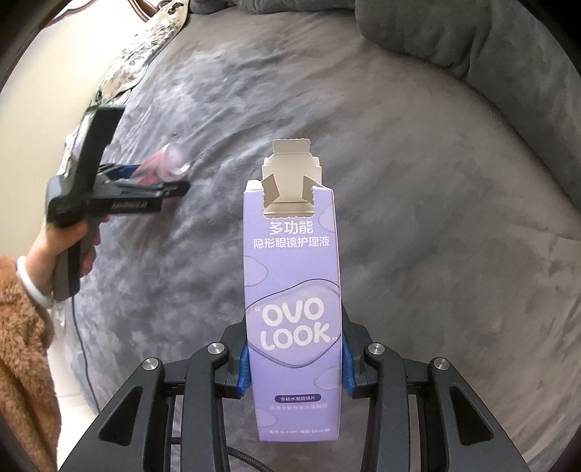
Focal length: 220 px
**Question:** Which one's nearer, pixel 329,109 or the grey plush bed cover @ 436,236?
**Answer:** the grey plush bed cover @ 436,236

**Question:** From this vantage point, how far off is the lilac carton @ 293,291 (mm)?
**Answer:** approximately 80 millimeters

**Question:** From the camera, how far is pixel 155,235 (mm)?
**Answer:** approximately 235 millimeters

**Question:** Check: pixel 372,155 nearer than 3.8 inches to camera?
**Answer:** no

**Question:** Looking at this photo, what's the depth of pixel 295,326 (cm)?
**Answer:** approximately 7.8 centimeters

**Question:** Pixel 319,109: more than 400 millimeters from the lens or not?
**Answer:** no

